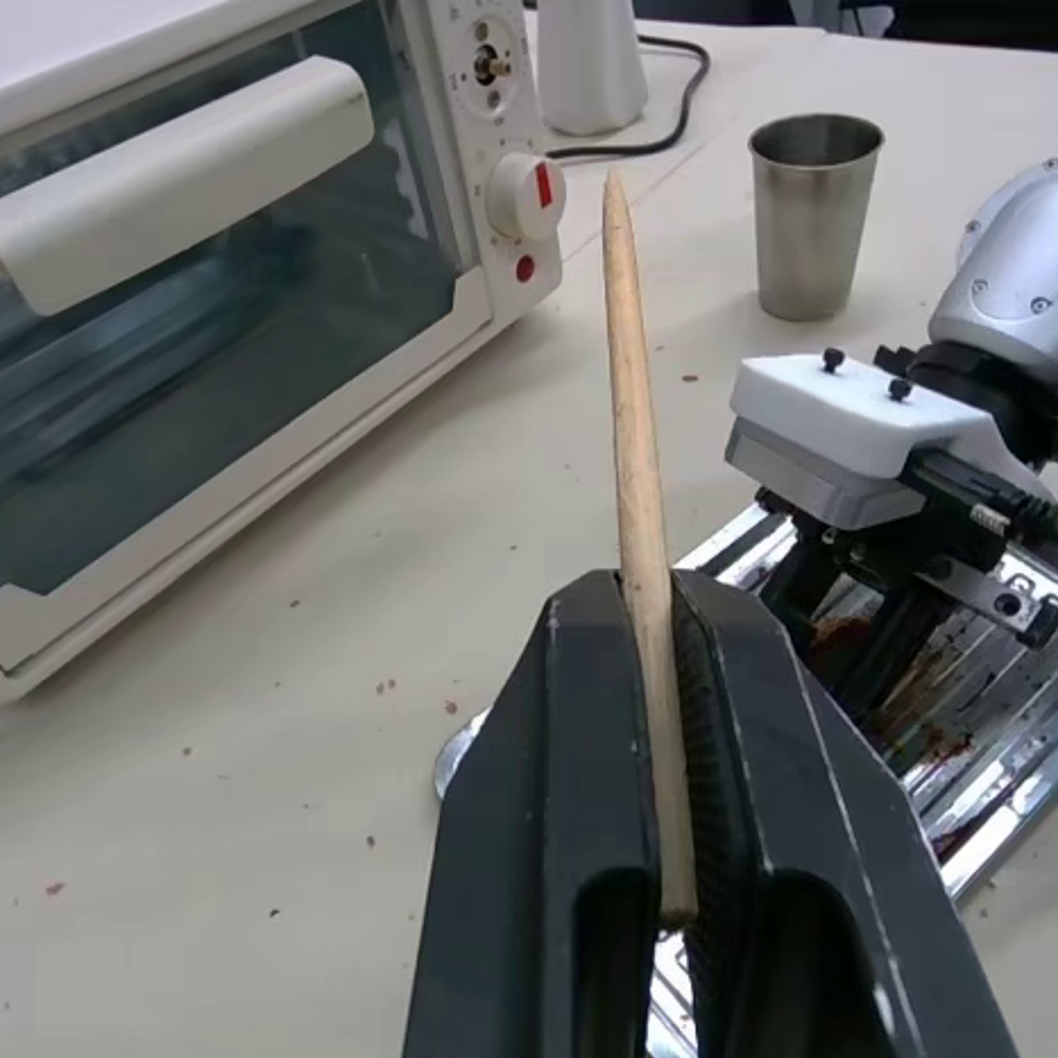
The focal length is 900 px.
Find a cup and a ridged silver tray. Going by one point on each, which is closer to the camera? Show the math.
Cup: at (818, 227), depth: about 42.1 cm
Ridged silver tray: at (995, 723), depth: about 27.7 cm
Depths: 27.7 < 42.1
Closer to the camera: ridged silver tray
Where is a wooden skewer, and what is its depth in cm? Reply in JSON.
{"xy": [637, 463], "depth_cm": 10.8}
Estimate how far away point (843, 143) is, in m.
0.434
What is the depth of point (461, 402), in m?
0.452
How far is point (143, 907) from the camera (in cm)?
28.7
